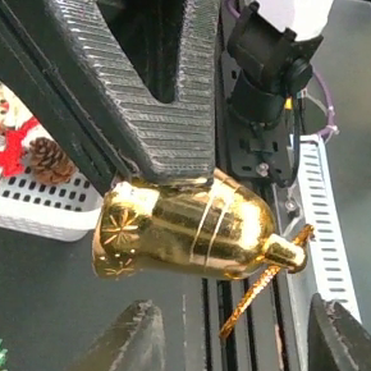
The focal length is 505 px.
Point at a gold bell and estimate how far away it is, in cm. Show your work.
Position in the image: (189, 229)
Edges: (98, 221), (275, 225)
Span in the image = √((275 - 98)² + (225 - 221)²) = 177 px
True span ≈ 3.2 cm
Distance from the camera = focal length · true span / span in the image = 505 · 3.2 / 177 = 9.1 cm
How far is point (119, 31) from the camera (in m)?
0.129
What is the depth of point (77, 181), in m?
0.498
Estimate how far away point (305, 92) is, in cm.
65.5
